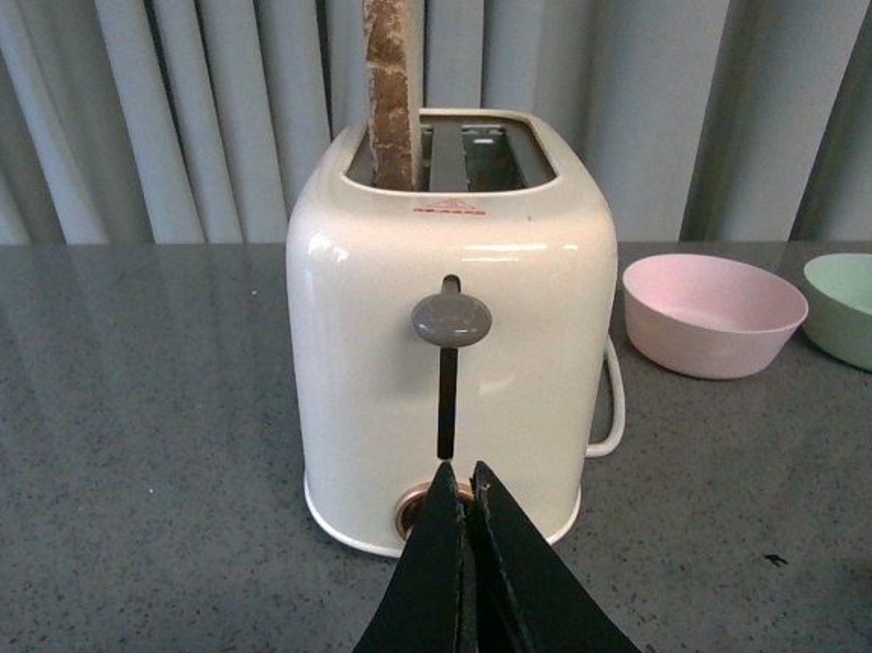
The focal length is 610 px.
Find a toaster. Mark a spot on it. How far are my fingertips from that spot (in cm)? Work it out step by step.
Where the fingertips would meet: pixel (448, 471), depth ~ 10.2 cm
Toaster: pixel (552, 259), depth ~ 19.3 cm
Ahead = object depth - fingertip depth = 19.3 - 10.2 = 9.1 cm
Right of the fingertips ~ 4.1 cm
Down from the fingertips ~ -4.8 cm
Straight-line distance = sqrt(ahead**2 + right**2 + down**2) = sqrt(9.1**2 + 4.1**2 + (-4.8)**2) = 11.1 cm
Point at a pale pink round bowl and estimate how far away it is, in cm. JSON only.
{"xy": [707, 338], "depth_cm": 37.0}
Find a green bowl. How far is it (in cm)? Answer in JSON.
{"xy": [842, 282], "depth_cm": 46.0}
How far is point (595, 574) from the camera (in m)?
0.267
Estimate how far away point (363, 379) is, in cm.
21.3
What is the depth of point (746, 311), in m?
0.436
